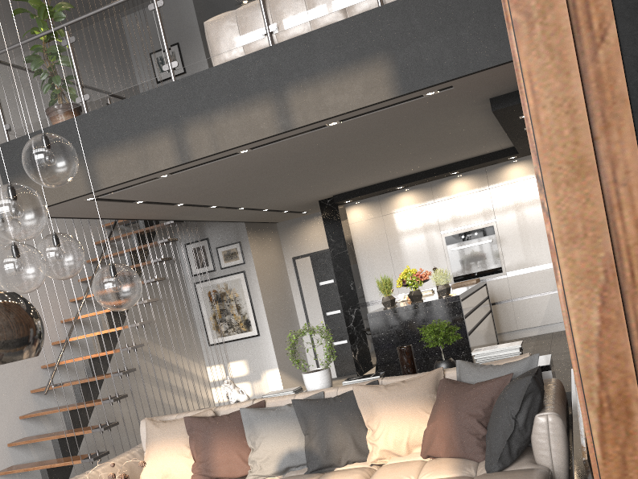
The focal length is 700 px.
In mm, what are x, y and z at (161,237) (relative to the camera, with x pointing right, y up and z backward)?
(-2309, 22, -10467)

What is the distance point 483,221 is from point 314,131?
4.56 metres

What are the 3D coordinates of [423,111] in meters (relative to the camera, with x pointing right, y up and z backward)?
(0.81, 0.97, -5.66)

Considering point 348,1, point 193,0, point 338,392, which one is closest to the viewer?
point 338,392

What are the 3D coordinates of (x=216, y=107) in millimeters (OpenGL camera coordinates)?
(-762, 960, -5438)

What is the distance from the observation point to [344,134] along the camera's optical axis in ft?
19.1

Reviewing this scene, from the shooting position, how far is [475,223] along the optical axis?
31.1ft

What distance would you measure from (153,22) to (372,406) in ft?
11.1

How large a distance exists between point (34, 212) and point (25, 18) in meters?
6.90

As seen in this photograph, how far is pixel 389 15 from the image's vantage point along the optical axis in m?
5.00

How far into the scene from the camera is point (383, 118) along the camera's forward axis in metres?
5.59

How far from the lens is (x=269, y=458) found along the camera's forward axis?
4388 mm

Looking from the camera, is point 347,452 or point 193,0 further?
point 193,0

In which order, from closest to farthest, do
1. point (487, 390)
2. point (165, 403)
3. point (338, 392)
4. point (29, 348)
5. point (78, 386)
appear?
point (29, 348)
point (487, 390)
point (338, 392)
point (78, 386)
point (165, 403)

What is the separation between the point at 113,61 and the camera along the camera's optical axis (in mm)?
5815

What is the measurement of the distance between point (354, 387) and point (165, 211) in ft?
12.8

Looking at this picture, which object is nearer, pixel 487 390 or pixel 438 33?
pixel 487 390

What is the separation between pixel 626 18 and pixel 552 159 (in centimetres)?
12

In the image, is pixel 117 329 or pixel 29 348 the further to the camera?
pixel 117 329

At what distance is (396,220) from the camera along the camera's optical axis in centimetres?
983

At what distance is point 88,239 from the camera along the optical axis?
889 cm

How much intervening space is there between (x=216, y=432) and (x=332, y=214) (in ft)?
18.0

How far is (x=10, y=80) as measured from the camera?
6.15 metres
